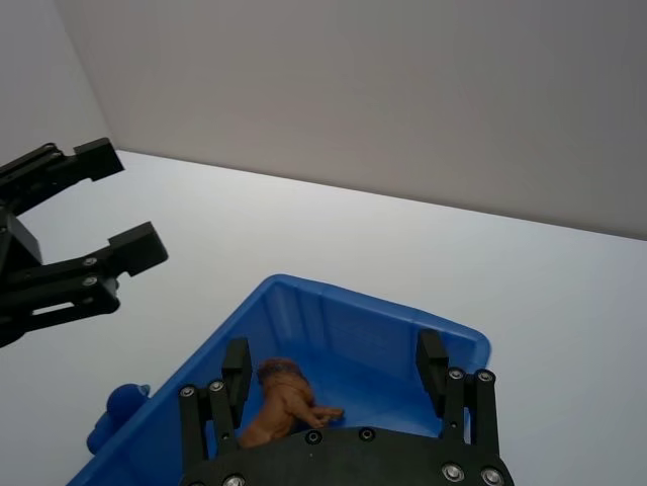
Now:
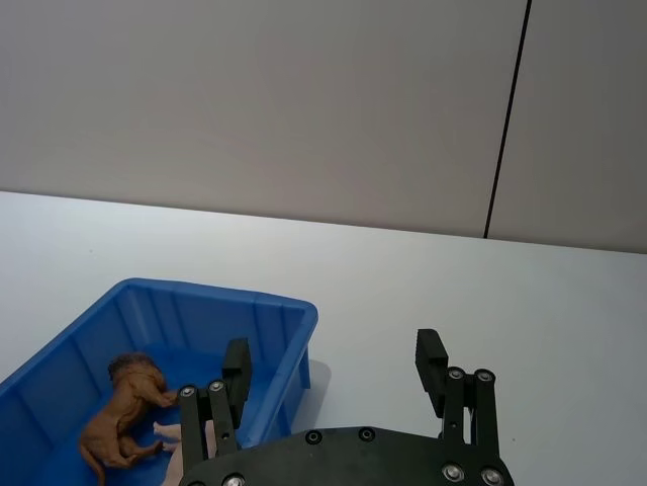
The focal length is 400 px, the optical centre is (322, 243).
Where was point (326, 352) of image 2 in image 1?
hidden
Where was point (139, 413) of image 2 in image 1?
[290, 430]
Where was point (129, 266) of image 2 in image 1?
[268, 248]
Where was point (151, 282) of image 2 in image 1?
[299, 285]
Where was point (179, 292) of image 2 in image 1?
[329, 299]
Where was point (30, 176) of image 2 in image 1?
[176, 146]
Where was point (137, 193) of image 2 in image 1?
[272, 166]
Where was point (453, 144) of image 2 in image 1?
out of view
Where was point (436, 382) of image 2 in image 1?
on the gripper
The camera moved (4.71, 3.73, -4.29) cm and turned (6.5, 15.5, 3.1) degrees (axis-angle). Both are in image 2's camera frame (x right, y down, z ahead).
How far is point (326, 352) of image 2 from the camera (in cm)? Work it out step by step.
Same point in image 1: hidden, so can't triangulate
Depth ~ 36.3 cm
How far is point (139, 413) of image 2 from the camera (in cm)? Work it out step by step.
Same point in image 1: (290, 430)
Lens distortion: small
Corrected for the turn = (290, 430) rotated by (-6.5, -15.5, -3.1) degrees = (183, 507)
Parallax in y = 507 - 413 = 94 px
Pixels from centre = 507 - 243 = 264 px
Depth = (focal length * move down - pixels from centre * move ahead) / parallax = (400 * 3.73 - 264 * (-4.29)) / 94 = (1492 - (-1132.56)) / 94 = 2624.56 / 94 = 27.9 cm
